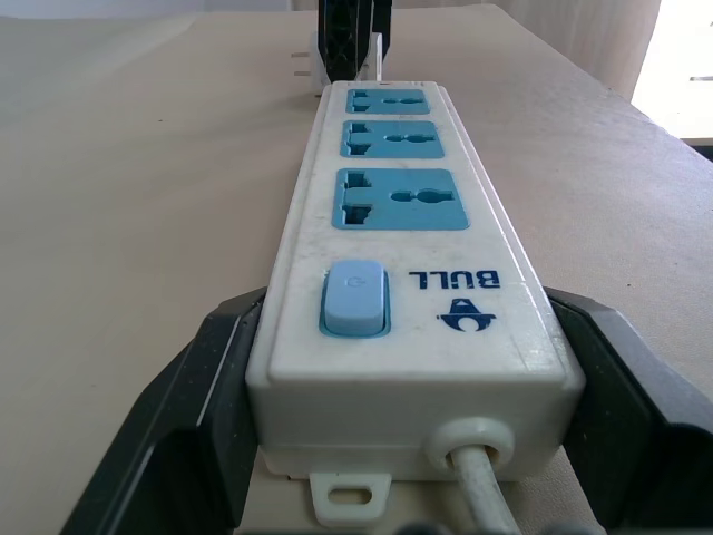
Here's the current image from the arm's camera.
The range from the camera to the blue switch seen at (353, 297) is 8 cm.
